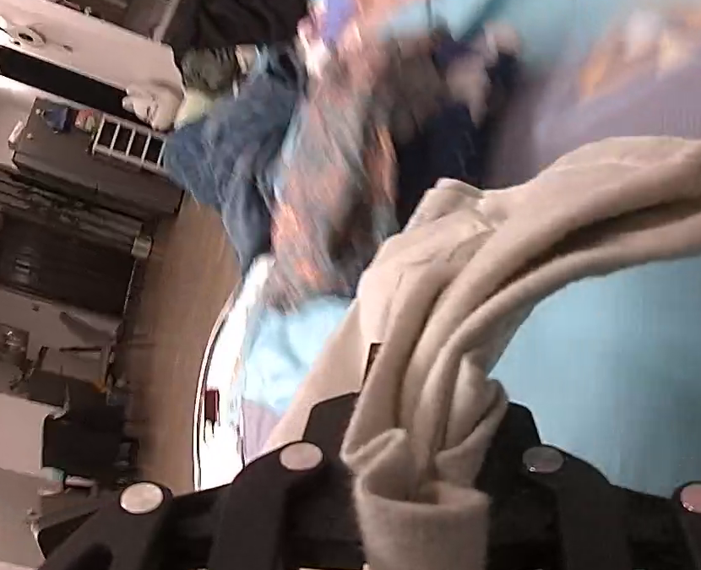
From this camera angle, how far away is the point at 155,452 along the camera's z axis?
12.412 feet

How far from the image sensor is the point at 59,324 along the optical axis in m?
4.998

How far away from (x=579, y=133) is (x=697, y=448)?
240mm

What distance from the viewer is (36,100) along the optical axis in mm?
3970

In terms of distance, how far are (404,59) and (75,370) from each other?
551.0 cm

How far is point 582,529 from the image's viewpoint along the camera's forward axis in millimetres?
61

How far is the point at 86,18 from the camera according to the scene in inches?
103.41

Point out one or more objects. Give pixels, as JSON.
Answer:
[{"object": "pale grey-white garment", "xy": [418, 502]}]

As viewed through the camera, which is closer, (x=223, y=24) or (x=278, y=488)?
(x=278, y=488)

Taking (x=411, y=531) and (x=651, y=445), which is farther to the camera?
(x=651, y=445)

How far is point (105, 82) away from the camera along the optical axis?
10.867ft

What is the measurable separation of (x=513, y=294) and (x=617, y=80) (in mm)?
331

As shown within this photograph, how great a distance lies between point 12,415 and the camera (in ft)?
13.853

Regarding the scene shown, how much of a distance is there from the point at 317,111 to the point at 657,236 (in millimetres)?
435

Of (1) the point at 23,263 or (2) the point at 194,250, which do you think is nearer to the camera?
(2) the point at 194,250

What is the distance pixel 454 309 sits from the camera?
90 millimetres

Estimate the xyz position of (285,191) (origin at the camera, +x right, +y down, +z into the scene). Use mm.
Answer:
(-66, -93, 517)

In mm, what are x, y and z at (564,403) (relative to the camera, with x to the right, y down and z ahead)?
(137, 80, 313)
